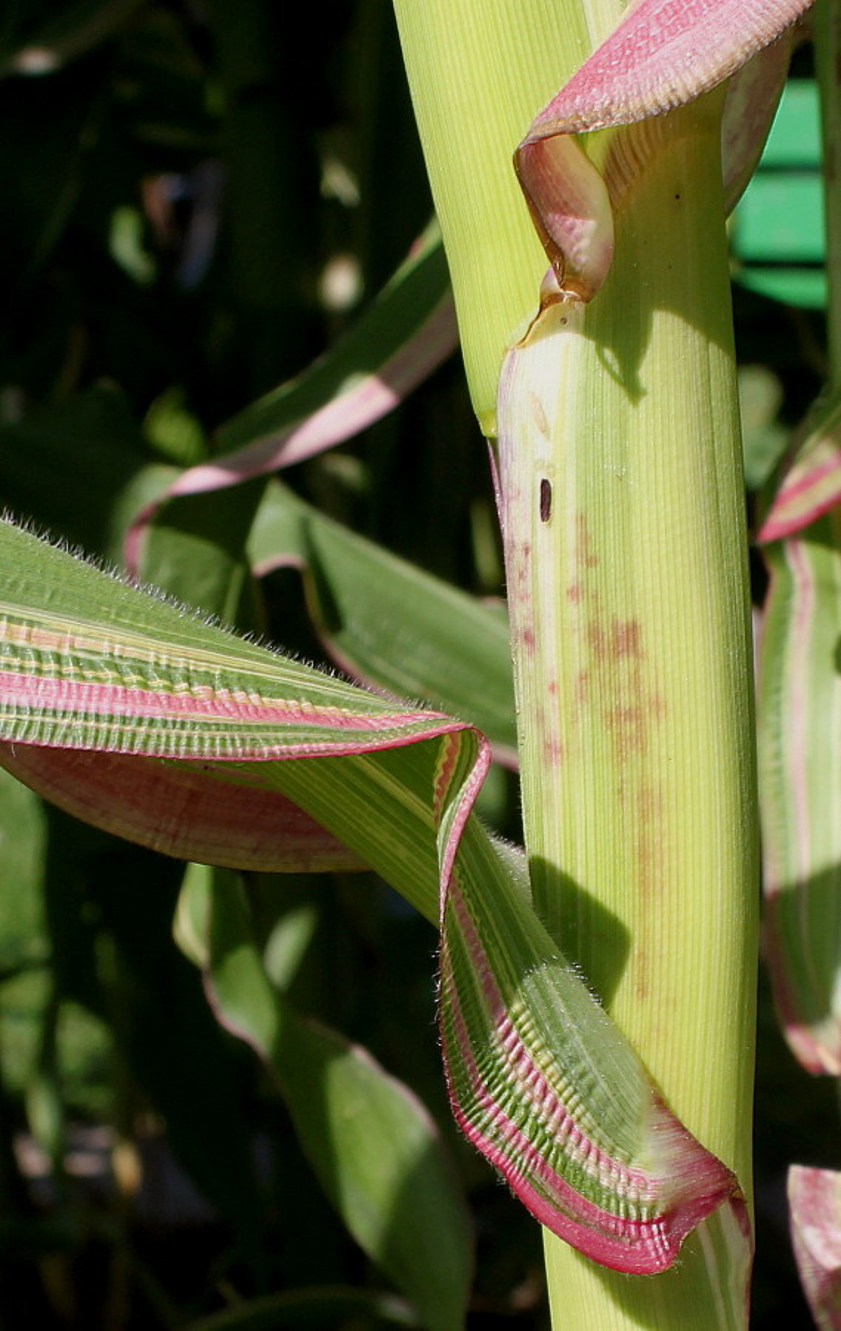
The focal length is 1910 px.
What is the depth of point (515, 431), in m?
0.243
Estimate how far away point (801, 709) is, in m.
0.338
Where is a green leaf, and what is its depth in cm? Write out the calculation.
Position in the image: (333, 385)
Opposite edges: (129, 556), (448, 290)
Size in the image = √((448 − 129)² + (556 − 290)²) = 415 px
True size ≈ 7.5 cm
Distance = focal length × true size / size in the image = 1910 × 7.5 / 415 = 34.5 cm
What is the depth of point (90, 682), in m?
0.225
